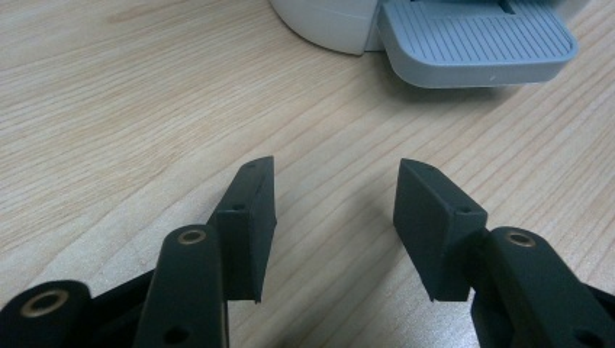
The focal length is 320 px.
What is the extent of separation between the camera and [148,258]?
0.103 m

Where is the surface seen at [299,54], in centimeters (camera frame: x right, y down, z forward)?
(-0.4, -5.7, 14.9)

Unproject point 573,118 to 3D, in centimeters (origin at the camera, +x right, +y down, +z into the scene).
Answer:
(11.8, -2.5, 13.8)

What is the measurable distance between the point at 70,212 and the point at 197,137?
0.167ft

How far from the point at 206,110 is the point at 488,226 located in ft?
0.386

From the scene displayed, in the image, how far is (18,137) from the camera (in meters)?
0.123

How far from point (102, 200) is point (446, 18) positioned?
143 millimetres

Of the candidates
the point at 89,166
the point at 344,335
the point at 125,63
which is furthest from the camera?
the point at 125,63

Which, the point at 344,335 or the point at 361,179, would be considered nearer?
the point at 344,335

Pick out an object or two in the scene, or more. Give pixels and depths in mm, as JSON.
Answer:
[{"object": "pedal", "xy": [475, 39], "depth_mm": 113}]

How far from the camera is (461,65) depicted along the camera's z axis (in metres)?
0.107

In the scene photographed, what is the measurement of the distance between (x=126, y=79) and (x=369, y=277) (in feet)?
0.429

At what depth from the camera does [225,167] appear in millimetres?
120

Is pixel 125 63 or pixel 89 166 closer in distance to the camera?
pixel 89 166

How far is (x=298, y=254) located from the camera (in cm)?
10.5

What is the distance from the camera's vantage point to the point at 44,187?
113 mm

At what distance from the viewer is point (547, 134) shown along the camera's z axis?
0.437 ft

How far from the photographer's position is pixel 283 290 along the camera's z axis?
3.93 inches
